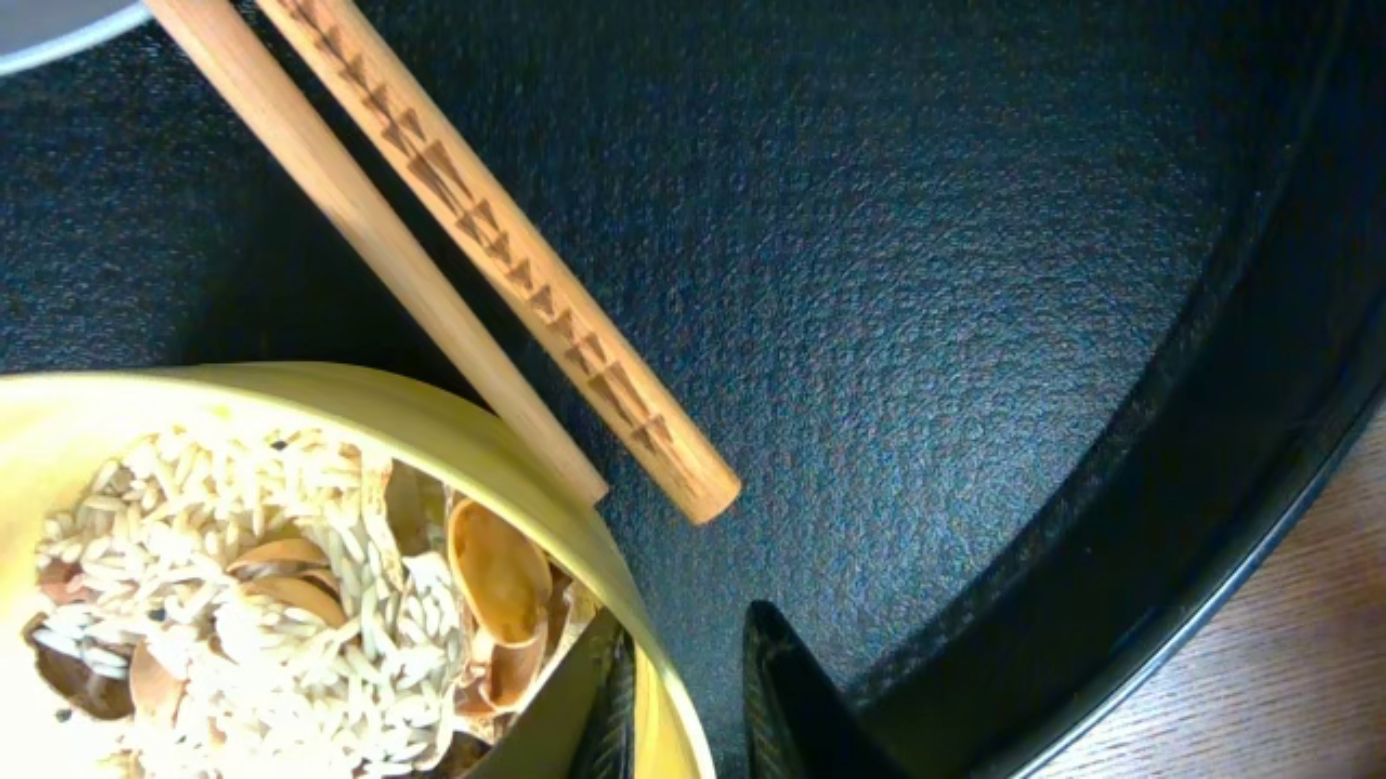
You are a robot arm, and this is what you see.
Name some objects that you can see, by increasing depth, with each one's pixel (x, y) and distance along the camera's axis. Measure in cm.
- wooden chopstick: [211, 33], 7.2 cm
- white rice: [269, 689], 10.2 cm
- black round tray: [1016, 336], 12.0 cm

